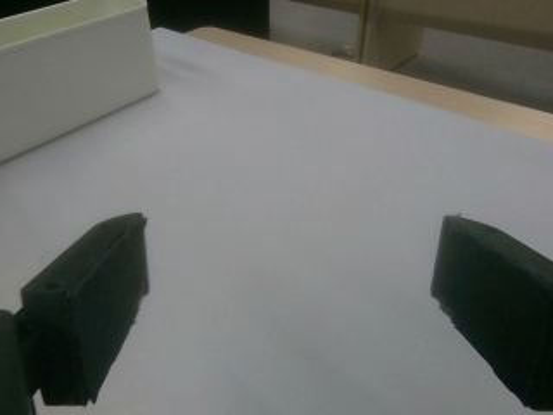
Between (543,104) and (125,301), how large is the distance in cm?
201.7

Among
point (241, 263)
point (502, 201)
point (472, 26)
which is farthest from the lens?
point (472, 26)

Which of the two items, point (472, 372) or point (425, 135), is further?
point (425, 135)

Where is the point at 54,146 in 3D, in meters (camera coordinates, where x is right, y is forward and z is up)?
(-0.221, 0.360, 0.061)

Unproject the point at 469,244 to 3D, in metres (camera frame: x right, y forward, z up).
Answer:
(0.043, 0.086, -0.008)

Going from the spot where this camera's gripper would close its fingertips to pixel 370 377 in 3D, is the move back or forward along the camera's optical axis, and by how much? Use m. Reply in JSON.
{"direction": "forward", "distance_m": 0.085}

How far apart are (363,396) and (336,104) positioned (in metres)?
0.296

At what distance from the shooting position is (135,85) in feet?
1.331

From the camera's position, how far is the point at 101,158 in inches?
13.54

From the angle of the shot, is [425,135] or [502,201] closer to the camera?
[502,201]

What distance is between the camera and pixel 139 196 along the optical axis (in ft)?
0.998

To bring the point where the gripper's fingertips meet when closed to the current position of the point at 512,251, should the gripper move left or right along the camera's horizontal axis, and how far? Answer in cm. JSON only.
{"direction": "right", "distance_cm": 4.6}

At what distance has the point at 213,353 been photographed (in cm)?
20.8

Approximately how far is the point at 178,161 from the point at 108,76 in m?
0.133

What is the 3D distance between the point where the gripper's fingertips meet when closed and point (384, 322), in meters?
0.137

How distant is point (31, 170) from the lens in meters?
0.333

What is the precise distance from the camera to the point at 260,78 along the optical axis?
45.4 centimetres

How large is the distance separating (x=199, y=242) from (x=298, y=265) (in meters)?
0.072

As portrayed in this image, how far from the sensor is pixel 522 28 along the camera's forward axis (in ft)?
4.112

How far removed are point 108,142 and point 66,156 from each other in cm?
4.0

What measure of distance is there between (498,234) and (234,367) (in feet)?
0.517

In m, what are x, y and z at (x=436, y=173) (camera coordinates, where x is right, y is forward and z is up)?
(0.131, 0.316, 0.028)

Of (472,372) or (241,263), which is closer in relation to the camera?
(472,372)

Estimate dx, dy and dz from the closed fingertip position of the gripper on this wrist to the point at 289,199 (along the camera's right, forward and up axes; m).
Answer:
(0.007, 0.184, 0.013)

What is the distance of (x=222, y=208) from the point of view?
0.958ft

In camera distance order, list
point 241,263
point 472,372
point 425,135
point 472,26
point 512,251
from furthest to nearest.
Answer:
point 472,26 → point 425,135 → point 241,263 → point 472,372 → point 512,251

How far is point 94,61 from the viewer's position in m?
0.360
